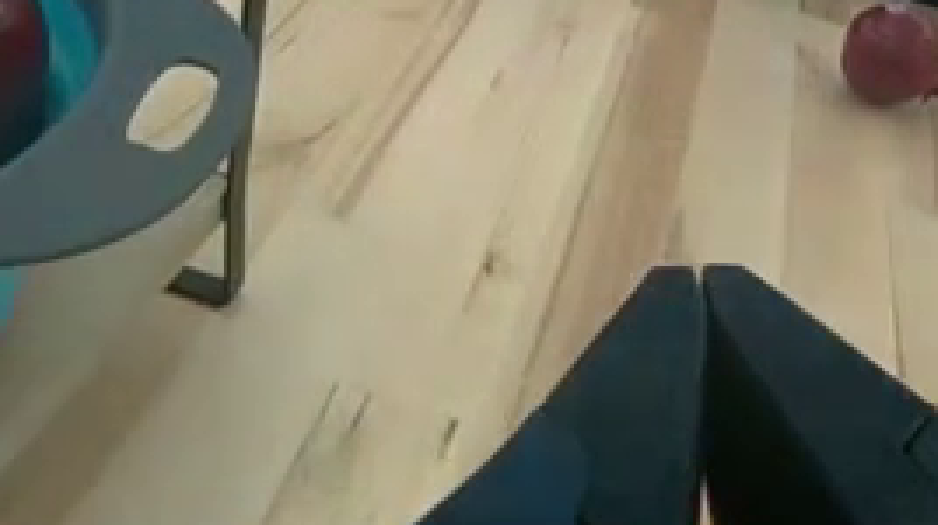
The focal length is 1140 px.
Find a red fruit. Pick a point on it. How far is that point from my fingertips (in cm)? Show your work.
Where the fingertips would meet: pixel (715, 319), depth ≈ 11.0 cm
Red fruit: pixel (894, 40), depth ≈ 53.5 cm
Forward = object depth - fingertip depth = 53.5 - 11.0 = 42.5 cm
Right of the fingertips ≈ 12.4 cm
Down from the fingertips ≈ -5.7 cm
Total distance = √(forward² + right² + down²) = √(42.5² + 12.4² + (-5.7)²) = 44.6 cm
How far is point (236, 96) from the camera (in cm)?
22.9
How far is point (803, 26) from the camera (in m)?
0.602
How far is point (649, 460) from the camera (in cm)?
6.7
